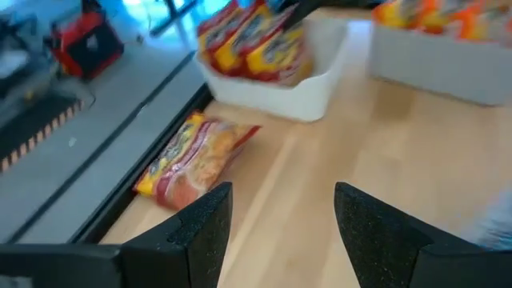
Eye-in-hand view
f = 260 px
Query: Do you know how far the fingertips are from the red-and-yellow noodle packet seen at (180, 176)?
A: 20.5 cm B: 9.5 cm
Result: A: 20.5 cm
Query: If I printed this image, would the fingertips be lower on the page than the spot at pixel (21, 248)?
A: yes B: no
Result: B: no
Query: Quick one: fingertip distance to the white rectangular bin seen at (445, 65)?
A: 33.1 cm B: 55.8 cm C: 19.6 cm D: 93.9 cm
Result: A: 33.1 cm
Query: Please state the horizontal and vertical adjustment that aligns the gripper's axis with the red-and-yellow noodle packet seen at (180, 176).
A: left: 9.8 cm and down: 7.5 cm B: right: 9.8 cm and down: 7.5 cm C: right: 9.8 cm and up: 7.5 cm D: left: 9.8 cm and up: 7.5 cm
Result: A: left: 9.8 cm and down: 7.5 cm
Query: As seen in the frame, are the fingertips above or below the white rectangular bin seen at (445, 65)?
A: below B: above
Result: A: below
